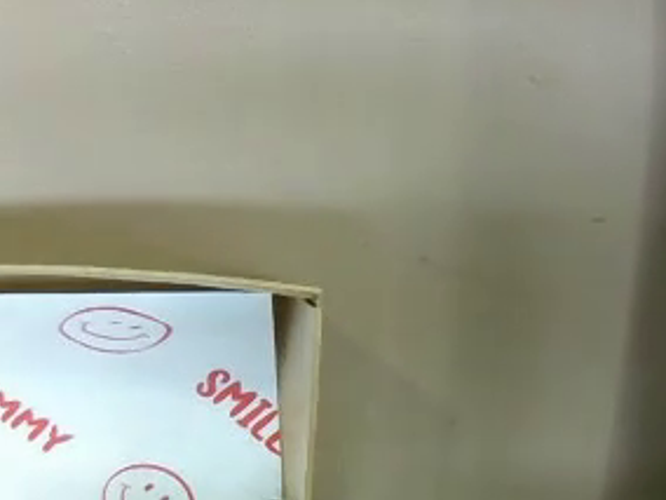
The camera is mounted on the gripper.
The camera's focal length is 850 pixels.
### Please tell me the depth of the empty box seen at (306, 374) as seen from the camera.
5.3 inches

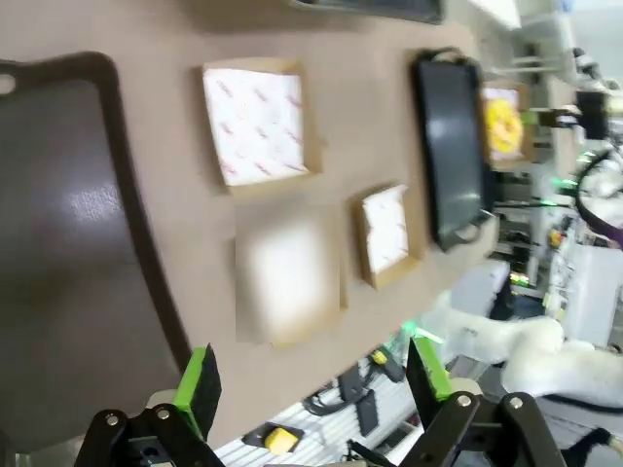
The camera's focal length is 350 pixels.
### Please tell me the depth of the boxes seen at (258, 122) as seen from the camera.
15.4 inches

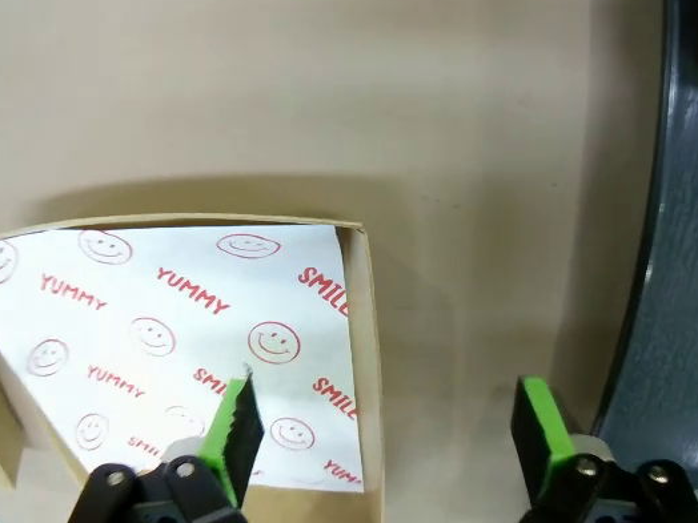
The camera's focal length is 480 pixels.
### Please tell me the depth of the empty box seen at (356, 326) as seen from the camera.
6.2 inches

